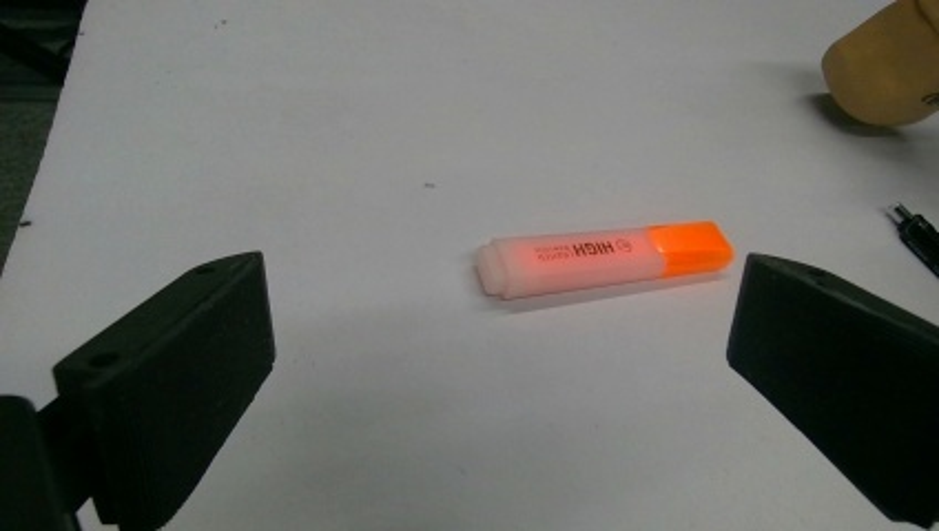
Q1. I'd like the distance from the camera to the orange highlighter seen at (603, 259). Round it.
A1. ~8 in.

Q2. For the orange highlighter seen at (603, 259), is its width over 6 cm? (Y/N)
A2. N.

